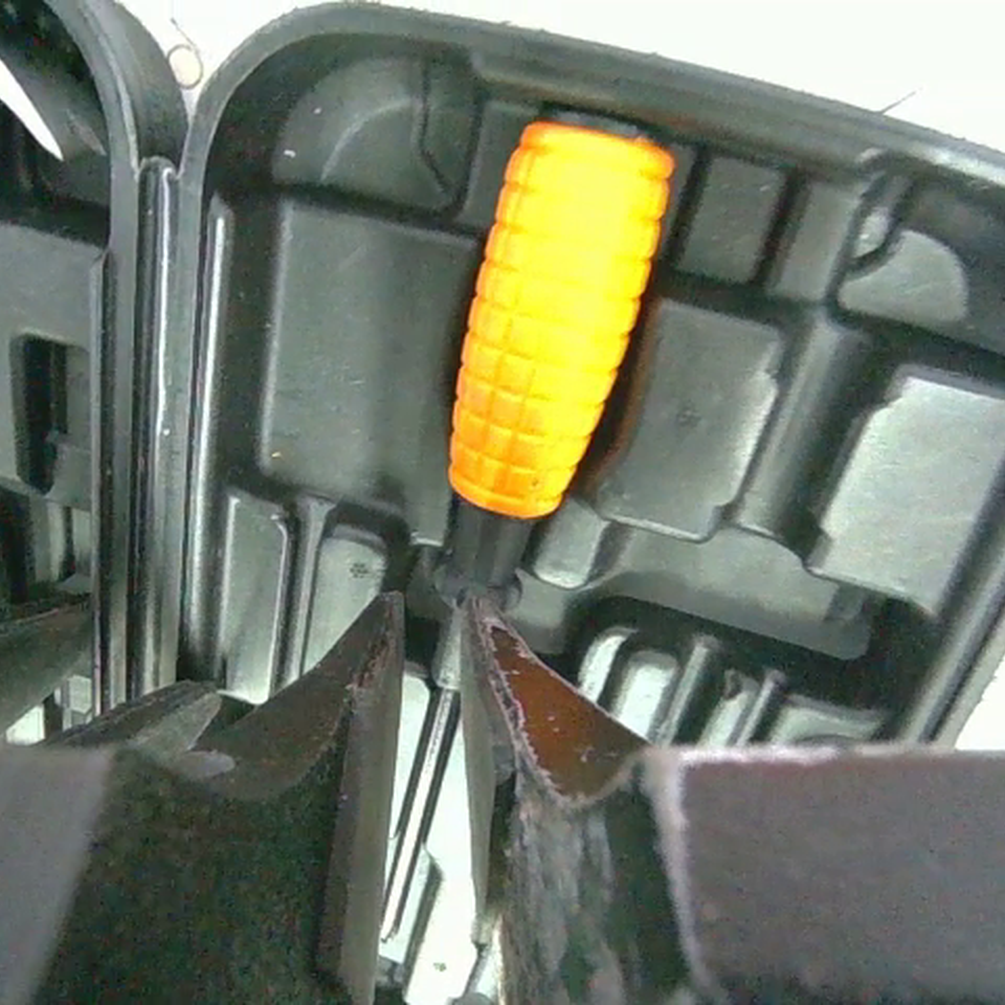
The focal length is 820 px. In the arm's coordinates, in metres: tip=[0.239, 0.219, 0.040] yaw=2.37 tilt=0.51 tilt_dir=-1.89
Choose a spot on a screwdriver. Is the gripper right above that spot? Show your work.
Screwdriver: at (574, 239)
Spot straight below the gripper: (446, 582)
Offset right in the picture ≈ 0.022 m
Offset up in the picture ≈ 0.065 m
Picture right, in the arm's axes = (cos(yaw), sin(yaw)) = (cos(2.37), sin(2.37)) = (-0.717, 0.697)
Picture up, in the arm's axes = (-sin(yaw), cos(yaw)) = (-0.697, -0.717)
Move = offset right × picture right + offset up × picture up = 0.022 × (-0.717, 0.697) + 0.065 × (-0.697, -0.717) = (-0.061, -0.031) m
Goal = tip + move = (0.239, 0.219) + (-0.061, -0.031) = (0.178, 0.188) m
Distance to move = √((-0.061)² + (-0.031)²) = 0.068 m
Lined up (within 0.02 m)? 0.068 ≥ 0.02, so no
